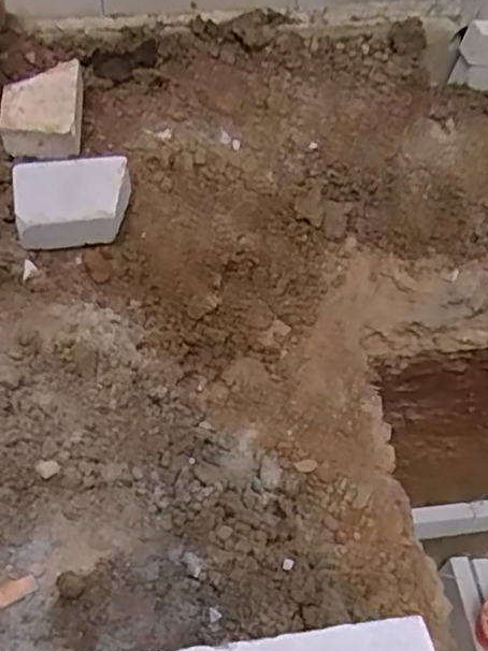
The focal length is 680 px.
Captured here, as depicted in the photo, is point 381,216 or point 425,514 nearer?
point 381,216

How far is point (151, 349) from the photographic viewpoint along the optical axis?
154.2 centimetres

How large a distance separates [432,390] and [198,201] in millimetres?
941

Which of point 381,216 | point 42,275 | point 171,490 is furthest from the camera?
point 381,216

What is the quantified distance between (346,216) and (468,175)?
37.1 centimetres

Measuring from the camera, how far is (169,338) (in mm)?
1589

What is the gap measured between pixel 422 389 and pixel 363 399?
18.21 inches

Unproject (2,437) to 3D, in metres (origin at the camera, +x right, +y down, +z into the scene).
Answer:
(-0.435, 0.203, 1.193)

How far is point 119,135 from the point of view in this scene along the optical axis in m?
1.832

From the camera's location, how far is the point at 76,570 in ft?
3.670

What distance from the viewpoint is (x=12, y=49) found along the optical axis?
6.277 ft

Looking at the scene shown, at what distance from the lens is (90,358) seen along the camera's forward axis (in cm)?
141.9

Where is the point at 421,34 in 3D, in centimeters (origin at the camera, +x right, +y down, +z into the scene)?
(47.8, -77.7, 195.8)

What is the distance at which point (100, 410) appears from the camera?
1359mm

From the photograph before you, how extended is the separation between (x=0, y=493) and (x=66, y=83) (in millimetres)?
1117

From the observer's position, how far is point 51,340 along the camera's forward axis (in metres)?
1.439

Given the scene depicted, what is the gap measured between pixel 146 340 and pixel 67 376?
0.791ft

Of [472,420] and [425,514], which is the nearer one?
[472,420]

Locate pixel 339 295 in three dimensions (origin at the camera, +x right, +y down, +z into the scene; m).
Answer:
(0.248, -0.073, 1.814)

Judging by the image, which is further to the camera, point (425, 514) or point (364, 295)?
point (425, 514)

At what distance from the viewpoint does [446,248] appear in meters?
1.866

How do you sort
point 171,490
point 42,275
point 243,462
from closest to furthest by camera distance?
point 171,490 → point 243,462 → point 42,275

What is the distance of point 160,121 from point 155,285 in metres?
0.462
